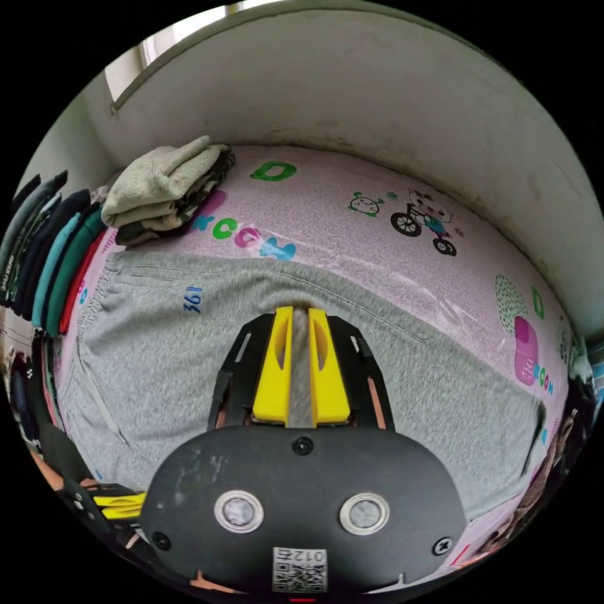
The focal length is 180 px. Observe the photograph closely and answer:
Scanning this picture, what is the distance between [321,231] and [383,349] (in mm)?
191

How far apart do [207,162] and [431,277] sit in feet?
1.486

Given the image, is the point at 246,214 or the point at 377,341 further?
the point at 246,214

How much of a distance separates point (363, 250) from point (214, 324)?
0.744 ft

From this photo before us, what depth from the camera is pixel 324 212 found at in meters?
0.274

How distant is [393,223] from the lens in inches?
10.38

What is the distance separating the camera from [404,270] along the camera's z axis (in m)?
0.232

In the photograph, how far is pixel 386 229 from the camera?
0.848 feet

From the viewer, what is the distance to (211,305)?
19.8cm

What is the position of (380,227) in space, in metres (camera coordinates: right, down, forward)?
(0.129, -0.133, 0.261)

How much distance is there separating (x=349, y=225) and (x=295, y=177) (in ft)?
0.579

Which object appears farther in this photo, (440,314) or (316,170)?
(316,170)

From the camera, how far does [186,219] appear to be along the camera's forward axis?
0.252 metres

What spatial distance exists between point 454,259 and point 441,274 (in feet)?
0.195

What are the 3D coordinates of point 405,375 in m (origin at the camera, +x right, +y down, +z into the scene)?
(0.117, 0.078, 0.174)

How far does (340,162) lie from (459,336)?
1.437ft

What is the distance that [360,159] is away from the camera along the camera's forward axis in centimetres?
34.5

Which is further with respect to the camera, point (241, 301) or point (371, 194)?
point (371, 194)

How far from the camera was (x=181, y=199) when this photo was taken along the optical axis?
0.773 feet

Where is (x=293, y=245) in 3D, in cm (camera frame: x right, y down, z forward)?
(-1.5, -9.1, 25.0)

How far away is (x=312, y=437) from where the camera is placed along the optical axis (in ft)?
0.152
